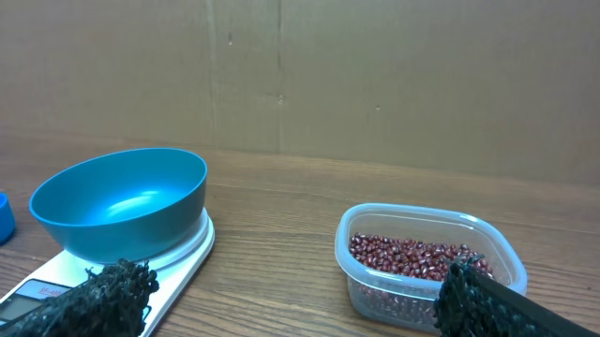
<question>From fingertips to the white scale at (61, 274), what's the distance? Round it.</question>
<answer>33 cm.</answer>
<question>Must the end effector translate rightward to align with the blue bowl at (117, 207)? (Y/N)</question>
<answer>N.</answer>
<question>Distance the end effector must still advance to come level with the blue bowl at (117, 207)? Round it.</question>
<answer>25 cm.</answer>
